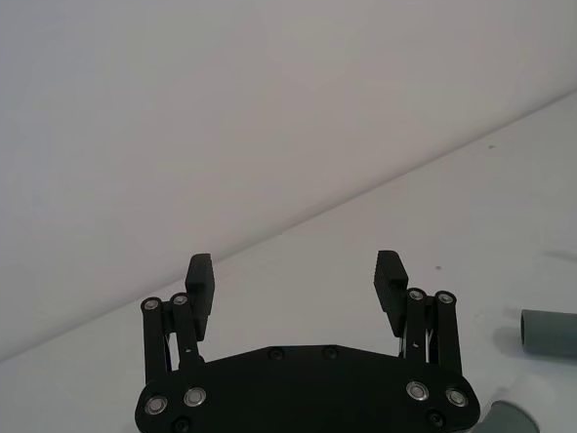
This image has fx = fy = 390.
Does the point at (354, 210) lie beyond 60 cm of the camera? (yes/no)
No.
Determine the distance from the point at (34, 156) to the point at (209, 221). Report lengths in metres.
0.150 m.
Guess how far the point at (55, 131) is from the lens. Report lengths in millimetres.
251 mm.
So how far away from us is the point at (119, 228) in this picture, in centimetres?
30.5 cm.
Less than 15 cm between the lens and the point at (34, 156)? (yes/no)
No.
